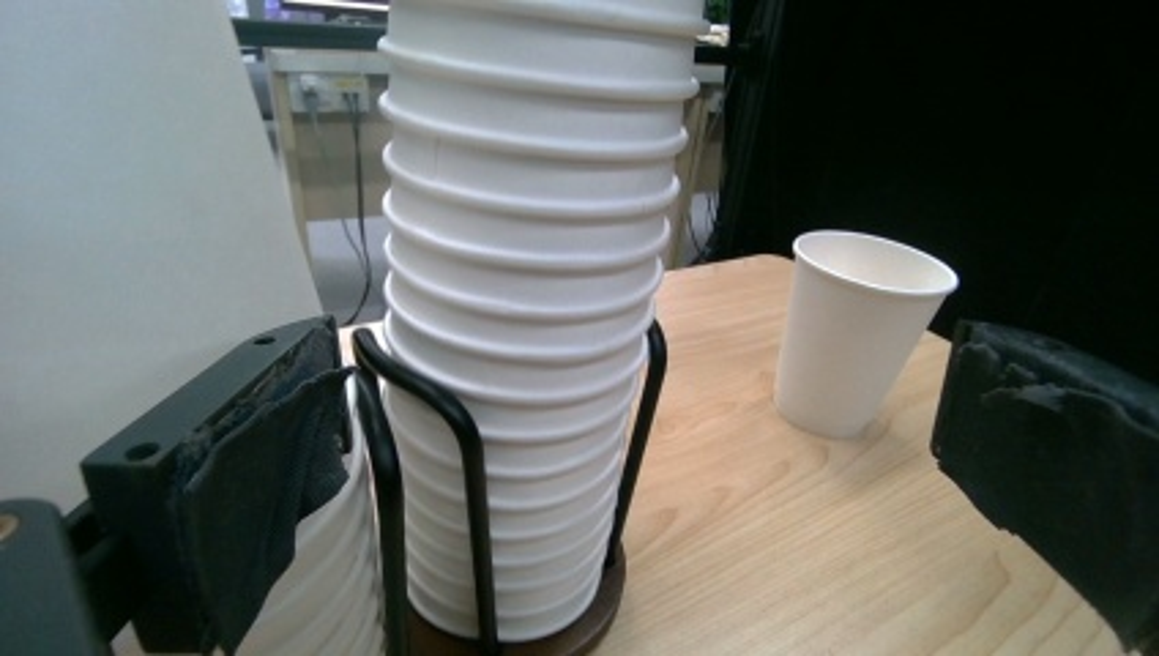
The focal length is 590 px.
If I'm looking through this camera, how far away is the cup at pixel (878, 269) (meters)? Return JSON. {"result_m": 0.375}
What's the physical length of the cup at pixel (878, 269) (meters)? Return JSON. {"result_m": 0.126}
